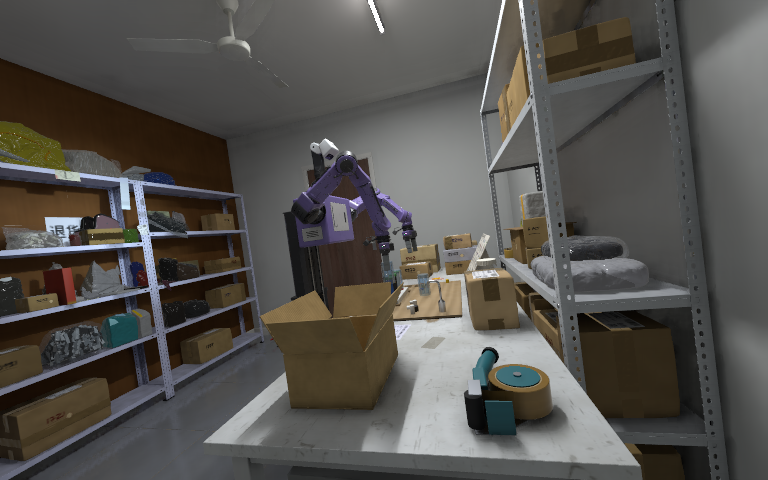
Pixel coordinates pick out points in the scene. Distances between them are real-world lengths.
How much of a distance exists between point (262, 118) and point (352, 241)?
5.717 feet

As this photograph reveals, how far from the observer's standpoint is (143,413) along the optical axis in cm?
223.6

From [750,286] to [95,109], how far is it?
3.83m

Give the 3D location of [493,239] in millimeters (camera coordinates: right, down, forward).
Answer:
(1157, -5, 3110)

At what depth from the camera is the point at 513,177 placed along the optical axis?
108.13 inches

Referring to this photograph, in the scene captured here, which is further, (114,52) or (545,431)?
(114,52)

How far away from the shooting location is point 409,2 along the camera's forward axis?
6.416ft

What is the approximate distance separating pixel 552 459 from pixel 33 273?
3014 mm

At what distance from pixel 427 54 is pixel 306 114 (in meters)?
1.55

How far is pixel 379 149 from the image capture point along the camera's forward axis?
11.013 ft

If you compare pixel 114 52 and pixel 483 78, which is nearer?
pixel 114 52

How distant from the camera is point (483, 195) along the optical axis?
3.11m

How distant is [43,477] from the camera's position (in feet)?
5.46

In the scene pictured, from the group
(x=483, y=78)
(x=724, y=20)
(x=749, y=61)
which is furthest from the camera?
(x=483, y=78)

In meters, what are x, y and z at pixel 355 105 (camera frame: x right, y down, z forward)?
(-0.326, -1.539, 3.367)

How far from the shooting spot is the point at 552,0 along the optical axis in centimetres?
97.9

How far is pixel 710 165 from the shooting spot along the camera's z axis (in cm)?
65.0

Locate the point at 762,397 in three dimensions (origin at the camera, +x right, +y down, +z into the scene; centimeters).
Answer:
(77.3, 32.2, 60.1)

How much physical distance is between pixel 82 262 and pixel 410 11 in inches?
119.35

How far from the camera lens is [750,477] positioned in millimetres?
654

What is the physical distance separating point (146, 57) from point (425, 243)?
2819 mm

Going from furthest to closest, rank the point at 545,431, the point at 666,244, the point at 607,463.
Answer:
the point at 666,244 > the point at 545,431 > the point at 607,463
